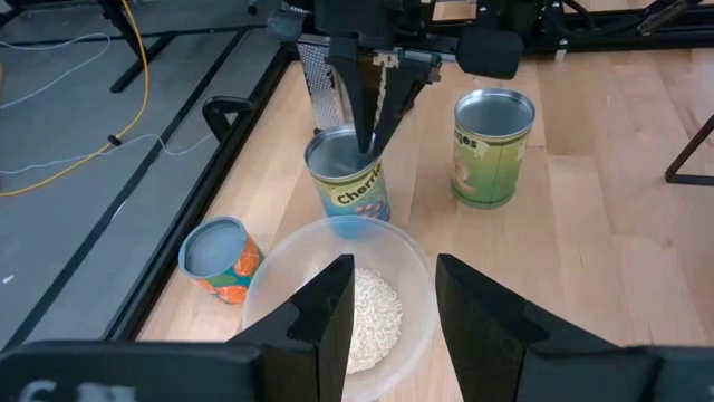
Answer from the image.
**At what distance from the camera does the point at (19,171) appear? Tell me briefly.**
The point at (19,171) appears at a camera distance of 2071 millimetres.

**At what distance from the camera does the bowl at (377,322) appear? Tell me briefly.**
The bowl at (377,322) appears at a camera distance of 305 millimetres.

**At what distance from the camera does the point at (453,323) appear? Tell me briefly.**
The point at (453,323) appears at a camera distance of 90 millimetres.

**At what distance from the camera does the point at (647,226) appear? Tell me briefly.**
The point at (647,226) appears at a camera distance of 330 millimetres.

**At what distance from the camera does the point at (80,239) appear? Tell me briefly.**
The point at (80,239) appears at a camera distance of 1651 millimetres.

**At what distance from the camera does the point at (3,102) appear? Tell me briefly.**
The point at (3,102) appears at a camera distance of 2621 millimetres.

